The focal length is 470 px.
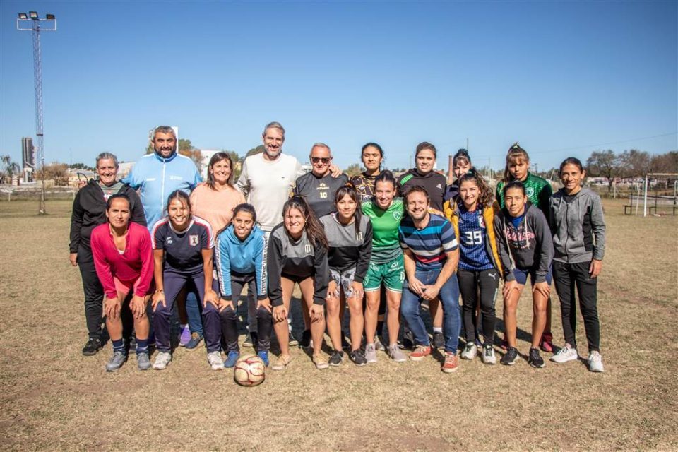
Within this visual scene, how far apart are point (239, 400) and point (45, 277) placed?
735cm

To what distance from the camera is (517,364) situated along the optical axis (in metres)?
5.16

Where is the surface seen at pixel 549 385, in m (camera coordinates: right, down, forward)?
(2.06, 1.57, 4.57)

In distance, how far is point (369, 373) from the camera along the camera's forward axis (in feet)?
16.1

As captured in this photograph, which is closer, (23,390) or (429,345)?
(23,390)

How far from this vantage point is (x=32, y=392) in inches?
176

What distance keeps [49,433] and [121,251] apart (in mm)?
1852

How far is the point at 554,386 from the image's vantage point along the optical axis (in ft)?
15.0

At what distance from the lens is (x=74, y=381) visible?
4.72 metres

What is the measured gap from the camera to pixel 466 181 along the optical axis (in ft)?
16.8

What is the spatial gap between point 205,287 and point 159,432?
1.78 m

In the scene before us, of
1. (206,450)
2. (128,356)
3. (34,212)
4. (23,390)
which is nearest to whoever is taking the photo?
(206,450)

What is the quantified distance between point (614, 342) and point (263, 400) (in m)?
4.32

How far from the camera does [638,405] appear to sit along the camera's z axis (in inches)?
163

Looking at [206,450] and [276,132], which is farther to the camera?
[276,132]

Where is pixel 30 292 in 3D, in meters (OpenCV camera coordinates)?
(-5.49, 1.19, 8.31)

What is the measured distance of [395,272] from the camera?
17.4 ft

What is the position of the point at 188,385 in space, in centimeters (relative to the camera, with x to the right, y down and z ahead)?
(-150, 159, 466)

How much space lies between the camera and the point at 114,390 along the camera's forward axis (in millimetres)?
4535

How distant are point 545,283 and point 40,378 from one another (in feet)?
17.6

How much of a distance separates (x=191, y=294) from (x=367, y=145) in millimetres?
2792

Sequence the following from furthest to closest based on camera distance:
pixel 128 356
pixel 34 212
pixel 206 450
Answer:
pixel 34 212
pixel 128 356
pixel 206 450

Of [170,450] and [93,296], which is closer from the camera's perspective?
[170,450]
